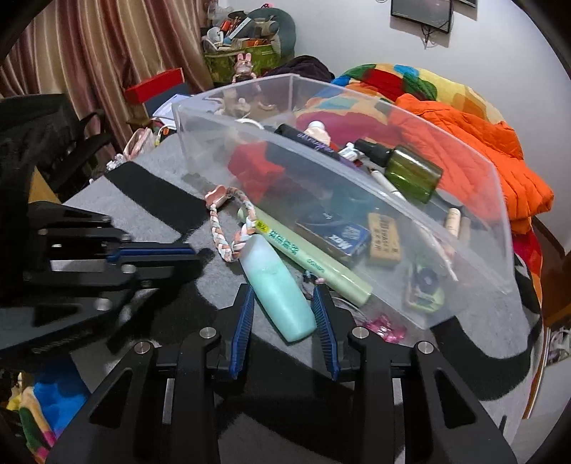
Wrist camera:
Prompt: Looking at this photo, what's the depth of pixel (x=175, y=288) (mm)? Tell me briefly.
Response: It's about 130 millimetres away.

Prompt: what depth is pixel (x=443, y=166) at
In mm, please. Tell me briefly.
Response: About 170 millimetres.

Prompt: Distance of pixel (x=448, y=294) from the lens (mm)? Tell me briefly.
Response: The depth is 84 millimetres.

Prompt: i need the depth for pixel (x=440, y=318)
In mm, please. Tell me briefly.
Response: It's about 98 millimetres away.

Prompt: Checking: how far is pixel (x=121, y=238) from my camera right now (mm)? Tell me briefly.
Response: Pixel (x=121, y=238) sits about 113 millimetres away.

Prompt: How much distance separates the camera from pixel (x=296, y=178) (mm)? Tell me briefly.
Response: Close to 113 millimetres.

